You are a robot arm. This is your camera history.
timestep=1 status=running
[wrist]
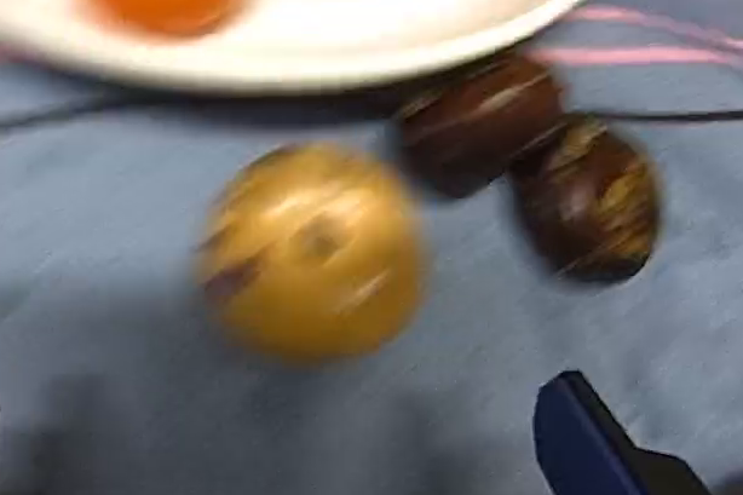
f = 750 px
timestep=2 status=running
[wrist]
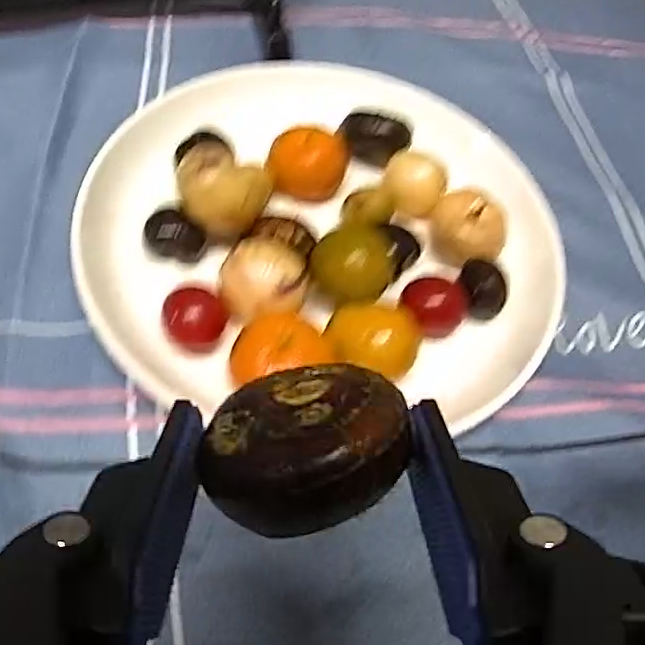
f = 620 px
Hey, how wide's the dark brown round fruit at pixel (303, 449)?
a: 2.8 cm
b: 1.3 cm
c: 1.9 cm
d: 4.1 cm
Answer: d: 4.1 cm
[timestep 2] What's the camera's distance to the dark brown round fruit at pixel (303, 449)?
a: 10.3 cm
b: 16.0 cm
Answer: a: 10.3 cm
